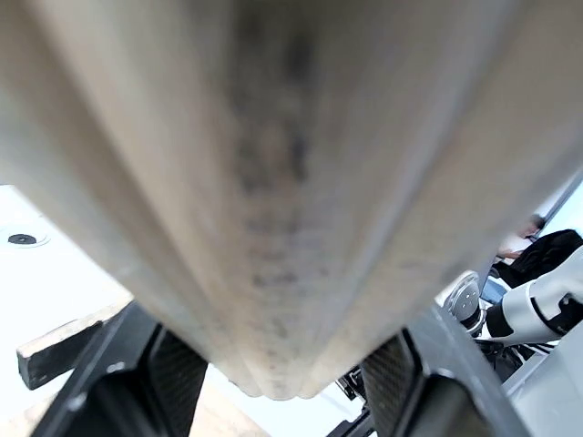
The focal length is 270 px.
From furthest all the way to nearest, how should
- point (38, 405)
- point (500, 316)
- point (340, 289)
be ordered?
point (500, 316) → point (38, 405) → point (340, 289)

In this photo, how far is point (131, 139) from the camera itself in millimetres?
33

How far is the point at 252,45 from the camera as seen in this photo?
26 mm

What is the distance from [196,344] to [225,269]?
3.3 cm

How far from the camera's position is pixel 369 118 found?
3.0 centimetres

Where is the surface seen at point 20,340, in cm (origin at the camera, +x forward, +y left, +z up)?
(25.3, 25.3, -10.1)

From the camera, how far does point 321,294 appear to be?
48 millimetres

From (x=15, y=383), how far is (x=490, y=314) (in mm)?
518

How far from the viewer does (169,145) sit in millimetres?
33

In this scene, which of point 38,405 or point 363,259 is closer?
point 363,259

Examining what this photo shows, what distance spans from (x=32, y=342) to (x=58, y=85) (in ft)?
0.996

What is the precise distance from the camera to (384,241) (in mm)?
41

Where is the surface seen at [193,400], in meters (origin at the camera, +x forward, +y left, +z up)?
(0.071, 0.025, -0.043)

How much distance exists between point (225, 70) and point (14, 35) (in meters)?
0.023

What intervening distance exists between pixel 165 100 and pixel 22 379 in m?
0.323

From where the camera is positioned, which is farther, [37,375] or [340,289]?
[37,375]

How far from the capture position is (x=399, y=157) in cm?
3.3

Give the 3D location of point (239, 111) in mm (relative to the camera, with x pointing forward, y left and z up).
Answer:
(30, 6, 13)

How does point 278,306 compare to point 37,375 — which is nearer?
point 278,306

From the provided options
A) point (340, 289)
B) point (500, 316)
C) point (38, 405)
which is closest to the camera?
point (340, 289)

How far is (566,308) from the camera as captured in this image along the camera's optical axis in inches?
11.78

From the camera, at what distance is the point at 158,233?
0.136ft

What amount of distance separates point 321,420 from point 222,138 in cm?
35.9
